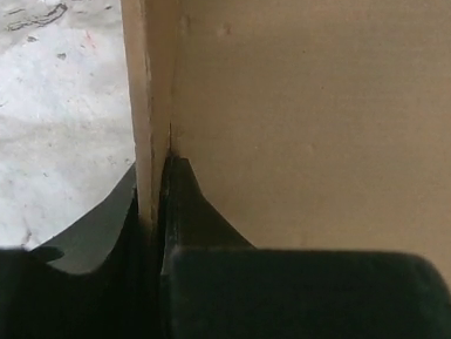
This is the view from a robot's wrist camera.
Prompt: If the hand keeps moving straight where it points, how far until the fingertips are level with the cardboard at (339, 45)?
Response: Approximately 2.8 cm

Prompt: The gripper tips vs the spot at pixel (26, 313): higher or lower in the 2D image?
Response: Higher

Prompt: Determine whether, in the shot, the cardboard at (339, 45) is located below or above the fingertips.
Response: Above

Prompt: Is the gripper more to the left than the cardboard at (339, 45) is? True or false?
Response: True

